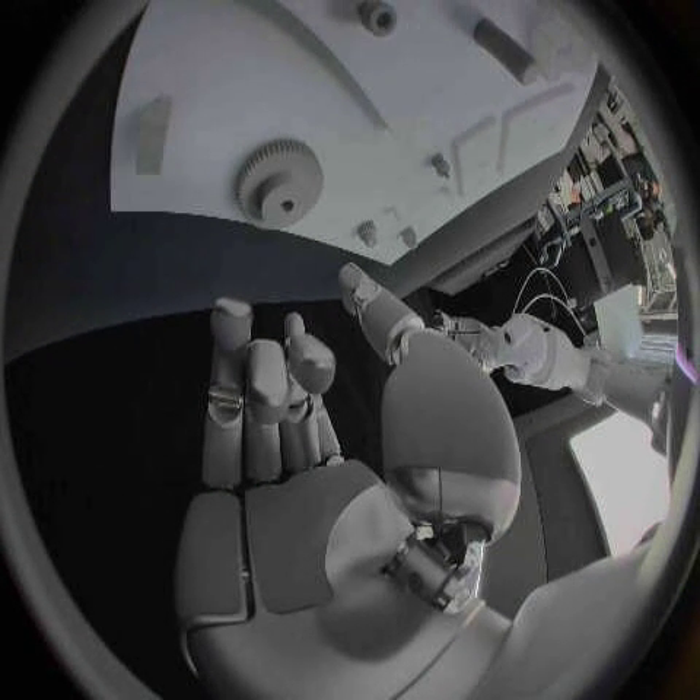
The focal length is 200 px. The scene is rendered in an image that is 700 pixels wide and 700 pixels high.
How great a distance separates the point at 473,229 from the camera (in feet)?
1.246

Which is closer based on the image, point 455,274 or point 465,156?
point 465,156

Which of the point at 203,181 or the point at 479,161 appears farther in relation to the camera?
the point at 479,161

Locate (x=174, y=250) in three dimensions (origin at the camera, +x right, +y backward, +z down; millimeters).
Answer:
(-136, -114, -63)

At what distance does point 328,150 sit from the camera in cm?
11.0

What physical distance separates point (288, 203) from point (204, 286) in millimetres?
127

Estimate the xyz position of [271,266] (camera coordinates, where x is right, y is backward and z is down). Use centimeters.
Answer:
(-8.3, -21.1, -7.7)

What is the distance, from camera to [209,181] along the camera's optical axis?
8.6cm

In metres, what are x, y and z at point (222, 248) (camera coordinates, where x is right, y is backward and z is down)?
(-0.109, -0.147, -0.072)

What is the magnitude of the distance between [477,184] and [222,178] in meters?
0.296

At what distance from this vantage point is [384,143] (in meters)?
0.118

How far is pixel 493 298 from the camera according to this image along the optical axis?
216.1cm

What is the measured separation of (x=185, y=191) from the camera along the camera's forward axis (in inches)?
3.20

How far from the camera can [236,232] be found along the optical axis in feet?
0.464

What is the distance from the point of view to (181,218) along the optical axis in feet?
0.319

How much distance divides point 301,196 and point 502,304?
290.8 cm

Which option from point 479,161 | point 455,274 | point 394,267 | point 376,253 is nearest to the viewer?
point 479,161

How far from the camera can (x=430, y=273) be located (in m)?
0.609

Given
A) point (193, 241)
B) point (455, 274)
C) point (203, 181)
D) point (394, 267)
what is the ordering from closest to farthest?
point (203, 181)
point (193, 241)
point (394, 267)
point (455, 274)

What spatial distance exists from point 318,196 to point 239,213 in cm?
6.0

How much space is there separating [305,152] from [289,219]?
41 mm

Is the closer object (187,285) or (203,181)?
(203,181)

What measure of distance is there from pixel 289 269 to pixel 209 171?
6.12 inches
